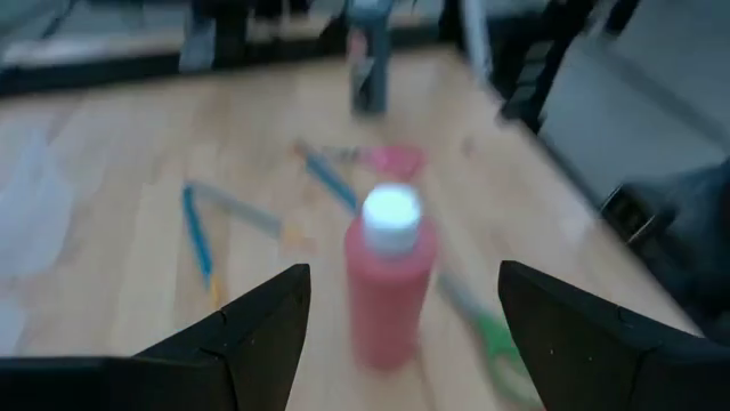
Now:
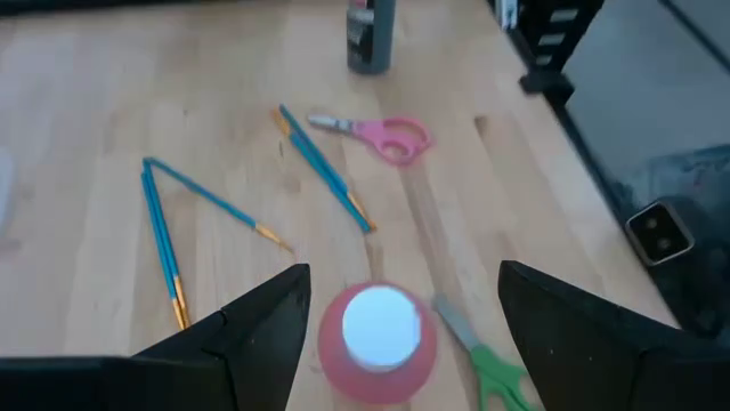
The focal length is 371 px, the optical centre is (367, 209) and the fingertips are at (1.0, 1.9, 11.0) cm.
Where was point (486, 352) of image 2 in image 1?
[488, 318]
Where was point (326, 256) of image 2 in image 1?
[341, 252]
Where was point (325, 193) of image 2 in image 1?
[337, 204]
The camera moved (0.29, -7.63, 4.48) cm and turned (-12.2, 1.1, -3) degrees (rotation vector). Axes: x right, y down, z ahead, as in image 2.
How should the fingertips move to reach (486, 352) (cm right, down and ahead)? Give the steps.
In image 1: (488, 318)
Lens distortion: small
Corrected for the turn = (488, 318) rotated by (12.2, -1.1, 3) degrees = (472, 241)
Parallax in y = 241 - 352 = -111 px
Pixels from centre = 241 - 209 = 32 px
Depth = (focal length × move down - pixels from centre × move ahead) / parallax = (371 × (-7.63) - 32 × 4.48) / (-111) = (-2830.73 - 143.36) / (-111) = -2974.09 / (-111) = 26.8 cm
Right of the camera = (x - centre x) × depth / focal length = (486 - 367) × 26.8 / 371 = 8.6 cm
Down from the camera = (y - centre y) × depth / focal length = (352 - 209) × 26.8 / 371 = 10.3 cm
From the fingertips = (right, down, depth) - fingertips = (8.6, 10.3, 26.8) - (1.0, 1.9, 11.0) = (7.6, 8.4, 15.8) cm
Would closing now pinch that exact spot? no
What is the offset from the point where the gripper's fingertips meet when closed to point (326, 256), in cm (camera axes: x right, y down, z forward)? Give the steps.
In image 1: (341, 252)
Lens distortion: small
Corrected for the turn = (341, 252) rotated by (12.2, -1.1, 3) degrees = (334, 171)
Parallax in y = 171 - 256 = -85 px
Pixels from centre = 171 - 209 = -38 px
Depth = (focal length × move down - pixels from centre × move ahead) / parallax = (371 × (-7.63) - (-38) × 4.48) / (-85) = (-2830.73 - (-170.24)) / (-85) = -2660.49 / (-85) = 31.3 cm
Right of the camera = (x - centre x) × depth / focal length = (326 - 367) × 31.3 / 371 = -3.5 cm
Down from the camera = (y - centre y) × depth / focal length = (256 - 209) × 31.3 / 371 = 4.0 cm
From the fingertips = (right, down, depth) - fingertips = (-3.5, 4.0, 31.3) - (1.0, 1.9, 11.0) = (-4.5, 2.1, 20.3) cm
Would closing now pinch that exact spot? no
